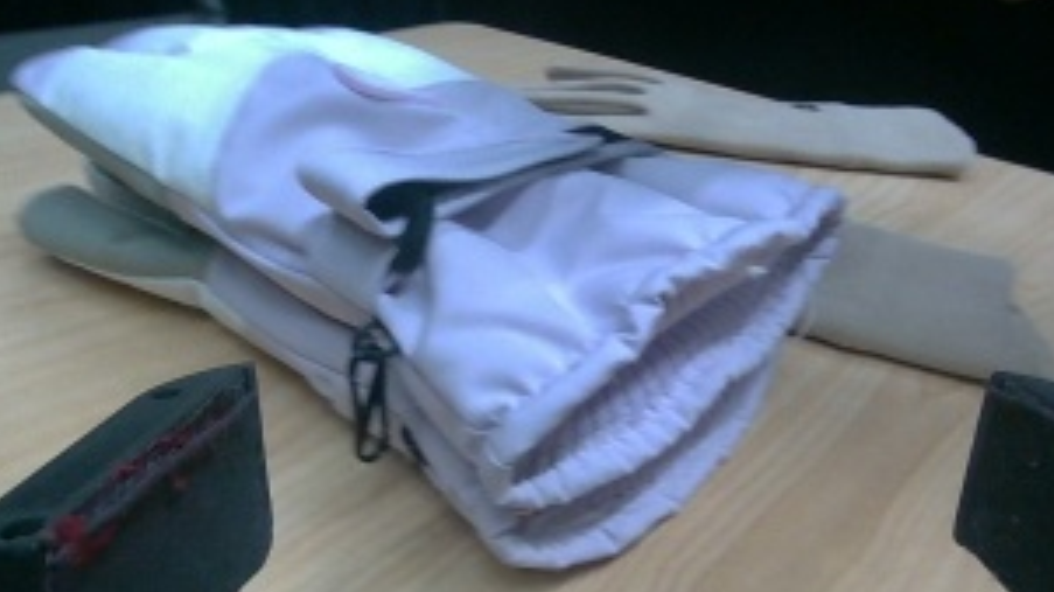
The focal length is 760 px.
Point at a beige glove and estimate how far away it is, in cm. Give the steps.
Pixel: (670, 110)
Edge pixels: (523, 91), (974, 152)
Size in pixels = √((974 − 523)² + (152 − 91)²) = 455 px
True size ≈ 23.3 cm
Depth = focal length × true size / size in pixels = 760 × 23.3 / 455 = 38.9 cm
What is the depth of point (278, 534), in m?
0.170
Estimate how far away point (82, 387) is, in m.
0.209
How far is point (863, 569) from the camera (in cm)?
17.0
